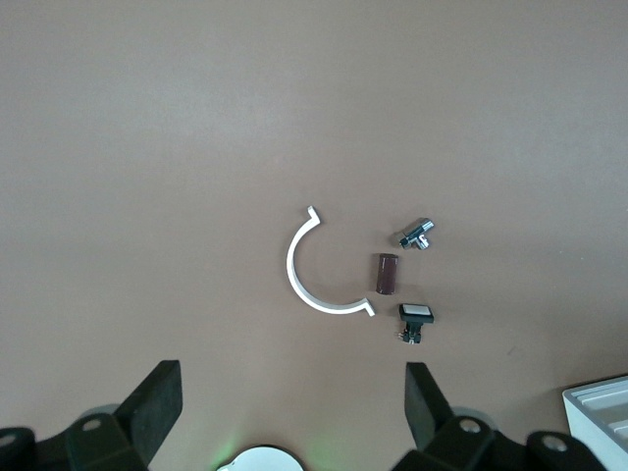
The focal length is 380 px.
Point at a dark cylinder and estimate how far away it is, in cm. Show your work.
Position in the image: (387, 270)
Opposite edges: (385, 293), (389, 253)
Size in pixels = √((389 - 385)² + (293 - 253)²) = 40 px
Real size ≈ 6.3 cm
Distance = focal length · real size / size in pixels = 380 · 6.3 / 40 = 59.9 cm
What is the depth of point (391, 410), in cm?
66.2
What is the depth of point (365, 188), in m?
0.592
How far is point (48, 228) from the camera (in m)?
0.629
